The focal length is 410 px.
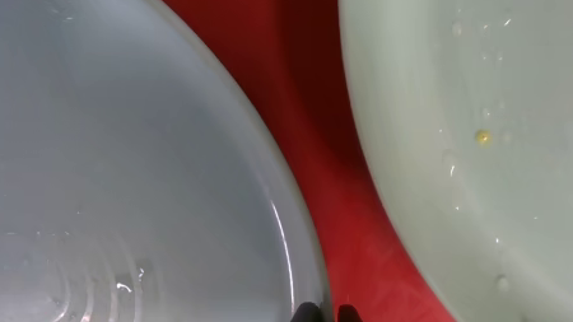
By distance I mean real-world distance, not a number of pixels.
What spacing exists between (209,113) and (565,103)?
0.077m

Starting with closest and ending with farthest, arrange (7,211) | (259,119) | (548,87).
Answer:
(548,87), (259,119), (7,211)

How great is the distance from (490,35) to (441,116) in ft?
0.061

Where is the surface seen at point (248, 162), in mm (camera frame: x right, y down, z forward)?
(-9, 0, 102)

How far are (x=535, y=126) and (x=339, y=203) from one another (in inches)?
1.81

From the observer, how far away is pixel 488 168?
85mm

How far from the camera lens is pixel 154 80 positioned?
0.103 metres

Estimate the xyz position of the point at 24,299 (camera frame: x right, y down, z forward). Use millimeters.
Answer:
(-76, 41, 126)

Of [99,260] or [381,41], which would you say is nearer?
[381,41]

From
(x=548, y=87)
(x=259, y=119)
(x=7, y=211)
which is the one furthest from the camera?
(x=7, y=211)

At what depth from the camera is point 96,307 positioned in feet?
0.399

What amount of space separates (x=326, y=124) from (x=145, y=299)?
0.071m

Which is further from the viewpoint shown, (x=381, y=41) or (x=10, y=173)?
(x=10, y=173)

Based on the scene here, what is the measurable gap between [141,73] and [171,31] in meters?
0.013

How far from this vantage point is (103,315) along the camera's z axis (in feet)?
0.399

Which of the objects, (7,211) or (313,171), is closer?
(313,171)

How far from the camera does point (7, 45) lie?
10.9cm

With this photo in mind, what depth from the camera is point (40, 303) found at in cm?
12.5

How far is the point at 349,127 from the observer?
9.4 centimetres

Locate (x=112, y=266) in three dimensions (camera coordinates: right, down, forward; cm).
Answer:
(-4.7, 2.9, 11.8)

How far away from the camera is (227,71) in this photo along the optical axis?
97 mm

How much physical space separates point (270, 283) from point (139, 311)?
4.0cm

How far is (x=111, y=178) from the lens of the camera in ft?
0.367
